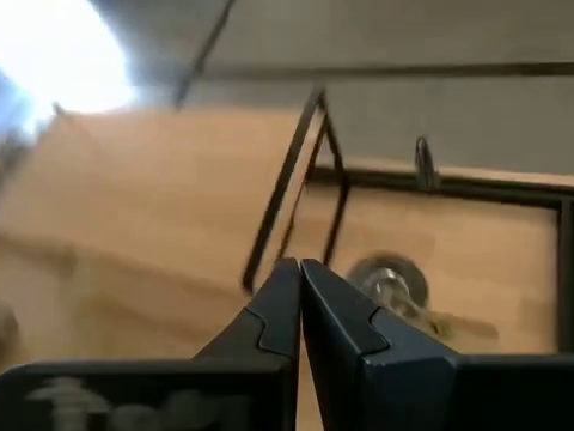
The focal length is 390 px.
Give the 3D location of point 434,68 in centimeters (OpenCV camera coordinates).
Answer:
(63.9, -63.5, 170.1)

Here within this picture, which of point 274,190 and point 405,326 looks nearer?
point 405,326

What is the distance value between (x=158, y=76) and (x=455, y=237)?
2092mm

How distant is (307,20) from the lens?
205.4 centimetres

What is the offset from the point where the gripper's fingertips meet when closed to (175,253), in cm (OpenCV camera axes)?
(-10.4, 1.5, 22.7)

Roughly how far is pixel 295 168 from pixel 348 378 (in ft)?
0.936

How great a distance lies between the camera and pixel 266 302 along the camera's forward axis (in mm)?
77

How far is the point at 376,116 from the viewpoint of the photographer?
164.8 centimetres

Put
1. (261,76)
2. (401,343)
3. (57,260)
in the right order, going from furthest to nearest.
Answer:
(261,76), (57,260), (401,343)

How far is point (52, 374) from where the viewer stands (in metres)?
0.032

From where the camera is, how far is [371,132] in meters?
1.616

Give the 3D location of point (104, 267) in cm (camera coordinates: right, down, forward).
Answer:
(-26.3, 7.5, 54.7)

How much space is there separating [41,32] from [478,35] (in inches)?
105.21

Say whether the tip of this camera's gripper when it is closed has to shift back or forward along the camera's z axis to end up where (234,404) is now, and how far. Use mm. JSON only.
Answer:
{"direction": "back", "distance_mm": 76}

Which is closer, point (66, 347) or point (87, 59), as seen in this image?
point (66, 347)

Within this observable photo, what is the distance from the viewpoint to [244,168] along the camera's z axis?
1.180 ft

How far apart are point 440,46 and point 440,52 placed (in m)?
0.037

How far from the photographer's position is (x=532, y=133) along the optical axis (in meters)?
1.448

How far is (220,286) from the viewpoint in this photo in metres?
0.326

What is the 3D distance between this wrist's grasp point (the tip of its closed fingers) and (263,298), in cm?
3.3

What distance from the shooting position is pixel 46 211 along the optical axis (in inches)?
15.97

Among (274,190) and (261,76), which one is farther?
(261,76)

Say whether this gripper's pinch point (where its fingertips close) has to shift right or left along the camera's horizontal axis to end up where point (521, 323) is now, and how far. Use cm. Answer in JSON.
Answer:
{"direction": "right", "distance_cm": 22.4}

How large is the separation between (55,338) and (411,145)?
4.503 ft

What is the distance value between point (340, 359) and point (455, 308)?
0.381 metres

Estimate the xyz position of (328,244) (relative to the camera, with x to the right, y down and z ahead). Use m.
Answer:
(0.050, 0.036, 0.479)

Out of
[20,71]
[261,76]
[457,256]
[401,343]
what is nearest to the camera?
[401,343]
